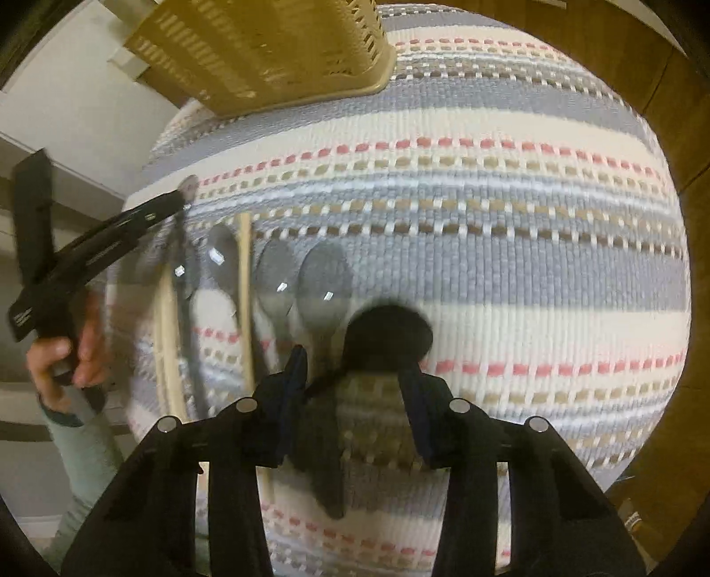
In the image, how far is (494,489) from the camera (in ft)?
0.142

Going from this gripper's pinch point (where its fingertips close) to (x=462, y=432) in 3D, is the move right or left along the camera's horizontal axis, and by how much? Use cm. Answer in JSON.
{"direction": "right", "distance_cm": 2.9}

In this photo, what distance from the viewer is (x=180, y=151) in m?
0.295

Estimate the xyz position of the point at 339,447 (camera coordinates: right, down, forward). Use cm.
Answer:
(-0.8, 8.6, 13.5)

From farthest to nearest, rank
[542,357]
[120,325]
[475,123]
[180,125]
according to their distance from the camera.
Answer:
[180,125] > [120,325] > [475,123] > [542,357]

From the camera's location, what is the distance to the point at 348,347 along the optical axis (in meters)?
0.146

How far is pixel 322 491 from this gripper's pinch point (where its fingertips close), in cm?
8.6

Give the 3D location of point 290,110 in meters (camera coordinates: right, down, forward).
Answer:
(-0.059, -0.173, 0.212)

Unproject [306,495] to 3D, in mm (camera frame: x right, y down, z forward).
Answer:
(-29, 128, 135)

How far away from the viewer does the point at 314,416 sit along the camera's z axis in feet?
0.469

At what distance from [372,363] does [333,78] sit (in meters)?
0.221

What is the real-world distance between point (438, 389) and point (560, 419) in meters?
0.090

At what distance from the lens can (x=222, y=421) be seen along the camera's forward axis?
0.068 metres

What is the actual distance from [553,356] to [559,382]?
15 mm

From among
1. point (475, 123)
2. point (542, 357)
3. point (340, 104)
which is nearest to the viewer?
point (542, 357)

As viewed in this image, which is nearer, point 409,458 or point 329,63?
point 409,458

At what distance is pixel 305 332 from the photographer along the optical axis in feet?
0.521

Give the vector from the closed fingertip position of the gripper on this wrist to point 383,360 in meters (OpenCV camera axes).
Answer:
(0.015, -0.002, 0.008)

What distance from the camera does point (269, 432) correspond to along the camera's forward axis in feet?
0.227

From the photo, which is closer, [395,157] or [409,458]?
[409,458]

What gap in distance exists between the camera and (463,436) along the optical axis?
0.063 metres

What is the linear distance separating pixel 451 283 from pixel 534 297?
47 millimetres

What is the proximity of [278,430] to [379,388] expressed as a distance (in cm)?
7.5

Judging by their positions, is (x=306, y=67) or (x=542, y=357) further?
(x=306, y=67)

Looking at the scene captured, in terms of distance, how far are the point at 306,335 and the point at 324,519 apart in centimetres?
12.3

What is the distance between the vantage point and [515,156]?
130 millimetres

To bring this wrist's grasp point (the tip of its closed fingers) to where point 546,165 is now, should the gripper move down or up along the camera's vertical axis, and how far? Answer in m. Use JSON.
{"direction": "up", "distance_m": 0.115}
